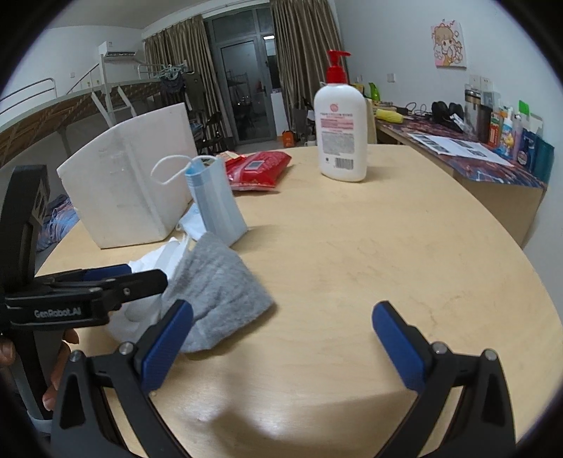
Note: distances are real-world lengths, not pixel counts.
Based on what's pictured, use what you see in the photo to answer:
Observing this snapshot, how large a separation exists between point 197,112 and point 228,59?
112.8cm

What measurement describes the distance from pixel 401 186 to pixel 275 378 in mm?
297

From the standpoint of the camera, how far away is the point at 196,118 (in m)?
2.995

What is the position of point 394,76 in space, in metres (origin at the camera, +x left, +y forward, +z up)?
(-0.962, 1.258, 1.395)

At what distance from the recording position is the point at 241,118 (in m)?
3.325

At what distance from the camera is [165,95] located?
2789 mm

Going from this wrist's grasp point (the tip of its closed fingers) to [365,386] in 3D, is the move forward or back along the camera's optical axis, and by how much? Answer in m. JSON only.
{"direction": "back", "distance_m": 0.027}

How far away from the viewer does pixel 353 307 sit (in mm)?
150

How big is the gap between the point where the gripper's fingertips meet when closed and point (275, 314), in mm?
33

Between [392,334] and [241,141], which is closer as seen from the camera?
[392,334]

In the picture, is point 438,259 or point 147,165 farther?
point 147,165

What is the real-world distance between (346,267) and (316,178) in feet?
0.624

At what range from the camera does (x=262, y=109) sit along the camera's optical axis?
3201 millimetres

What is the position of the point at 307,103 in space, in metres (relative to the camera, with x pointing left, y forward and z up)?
(-0.342, 2.495, 1.847)

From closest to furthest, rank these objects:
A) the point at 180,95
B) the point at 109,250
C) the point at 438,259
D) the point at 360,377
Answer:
the point at 360,377
the point at 438,259
the point at 109,250
the point at 180,95

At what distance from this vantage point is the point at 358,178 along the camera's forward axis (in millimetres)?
293

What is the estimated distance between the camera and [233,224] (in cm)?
21.6

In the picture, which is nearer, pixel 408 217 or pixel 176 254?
pixel 176 254

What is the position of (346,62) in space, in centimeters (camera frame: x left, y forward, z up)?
(-98.5, 238.9, 275.0)

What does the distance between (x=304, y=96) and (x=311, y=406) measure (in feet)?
11.881

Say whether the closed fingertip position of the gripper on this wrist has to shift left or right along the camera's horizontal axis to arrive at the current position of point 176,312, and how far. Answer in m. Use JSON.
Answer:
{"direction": "left", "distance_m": 0.053}

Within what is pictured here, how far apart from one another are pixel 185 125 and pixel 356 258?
323 millimetres

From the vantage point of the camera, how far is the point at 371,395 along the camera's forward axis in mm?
97

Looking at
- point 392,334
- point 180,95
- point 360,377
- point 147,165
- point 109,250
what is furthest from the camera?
point 180,95

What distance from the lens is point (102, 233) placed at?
24.4cm

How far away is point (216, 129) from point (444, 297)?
332.5 centimetres

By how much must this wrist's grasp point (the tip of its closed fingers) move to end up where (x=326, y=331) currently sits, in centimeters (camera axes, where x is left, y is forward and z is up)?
(-2.9, 1.0, -2.7)
